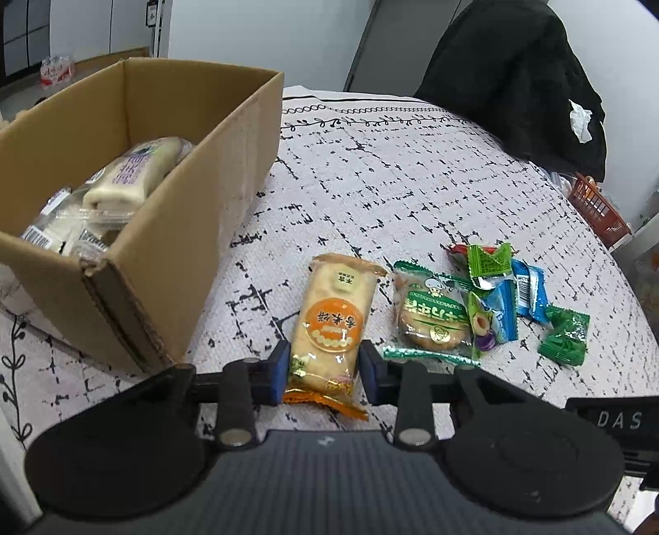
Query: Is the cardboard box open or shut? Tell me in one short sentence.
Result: The cardboard box is open.
Query: how far behind the tabletop near column 412, row 185, depth-wise, is the black coat near column 515, row 82 (metres)? Digits only.
Result: 0.084
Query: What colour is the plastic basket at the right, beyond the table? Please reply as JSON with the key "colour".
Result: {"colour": "red"}
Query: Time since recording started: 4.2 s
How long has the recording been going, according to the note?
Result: 4.2 seconds
Query: Calculate the distance from the black coat near column 515, row 82 to the open brown cardboard box near column 173, row 231. I need it in metres. Digits only.
Result: 0.580
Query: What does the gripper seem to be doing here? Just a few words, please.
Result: Picking up packaged snacks
